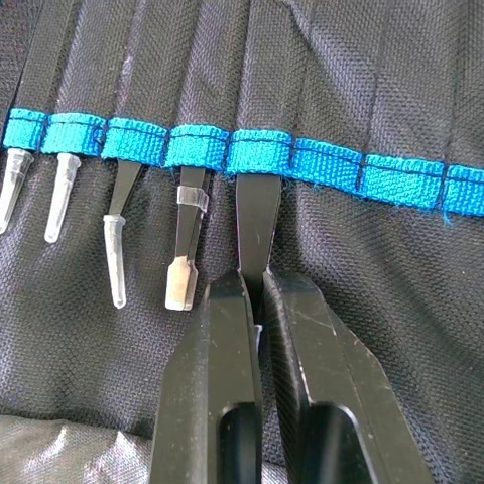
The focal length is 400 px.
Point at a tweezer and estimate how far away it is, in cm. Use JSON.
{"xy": [254, 227], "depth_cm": 10.0}
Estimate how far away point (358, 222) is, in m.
0.10
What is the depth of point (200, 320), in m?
0.07
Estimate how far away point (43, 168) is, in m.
0.11
